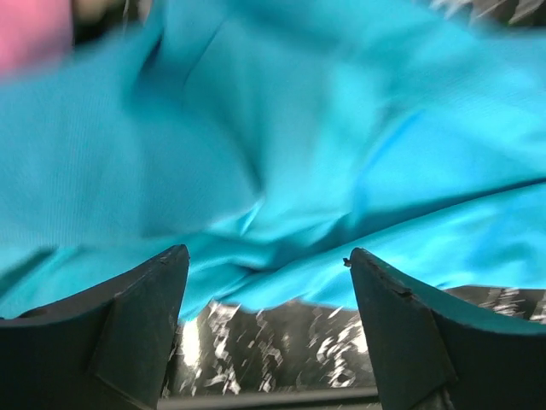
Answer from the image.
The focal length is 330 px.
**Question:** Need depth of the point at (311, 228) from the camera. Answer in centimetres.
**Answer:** 24.4

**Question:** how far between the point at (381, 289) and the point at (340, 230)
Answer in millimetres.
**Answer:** 145

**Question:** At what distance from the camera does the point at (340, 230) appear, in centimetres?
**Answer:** 25.2

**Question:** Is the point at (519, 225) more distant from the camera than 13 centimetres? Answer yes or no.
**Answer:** Yes

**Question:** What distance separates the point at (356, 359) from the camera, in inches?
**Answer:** 14.3

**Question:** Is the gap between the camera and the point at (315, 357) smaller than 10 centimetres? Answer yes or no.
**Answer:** No

